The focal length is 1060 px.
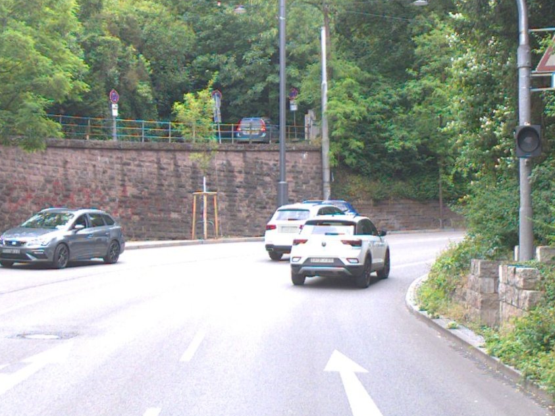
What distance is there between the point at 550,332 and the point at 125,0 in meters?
51.4

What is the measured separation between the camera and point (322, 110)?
2177 inches

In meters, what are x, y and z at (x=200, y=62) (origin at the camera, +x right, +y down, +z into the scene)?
(-4.50, -8.07, 62.29)

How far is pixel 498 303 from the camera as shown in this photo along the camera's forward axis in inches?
617

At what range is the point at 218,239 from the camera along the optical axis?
40341 millimetres

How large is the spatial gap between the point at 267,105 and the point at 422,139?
407 inches

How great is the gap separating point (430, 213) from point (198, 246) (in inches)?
757

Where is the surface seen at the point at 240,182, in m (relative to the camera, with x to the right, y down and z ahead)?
(-1.64, -1.08, 47.42)

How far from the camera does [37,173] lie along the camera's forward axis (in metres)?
38.8

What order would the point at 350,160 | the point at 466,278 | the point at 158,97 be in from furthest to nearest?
1. the point at 158,97
2. the point at 350,160
3. the point at 466,278

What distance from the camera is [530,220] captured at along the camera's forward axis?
590 inches

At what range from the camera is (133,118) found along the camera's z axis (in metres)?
57.1

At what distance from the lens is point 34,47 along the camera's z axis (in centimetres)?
3100

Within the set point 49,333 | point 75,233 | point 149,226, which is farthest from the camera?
point 149,226

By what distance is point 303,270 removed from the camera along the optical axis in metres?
23.6

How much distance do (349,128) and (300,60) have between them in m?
13.3

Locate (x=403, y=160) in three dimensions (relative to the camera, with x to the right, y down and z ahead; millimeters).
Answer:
(6527, -2331, 55089)

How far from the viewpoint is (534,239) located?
49.3ft

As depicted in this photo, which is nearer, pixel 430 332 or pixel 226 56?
pixel 430 332

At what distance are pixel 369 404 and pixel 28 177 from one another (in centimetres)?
3070

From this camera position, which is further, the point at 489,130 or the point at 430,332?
the point at 489,130

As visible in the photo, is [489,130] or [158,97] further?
[158,97]

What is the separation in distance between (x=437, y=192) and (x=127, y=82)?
55.0 feet
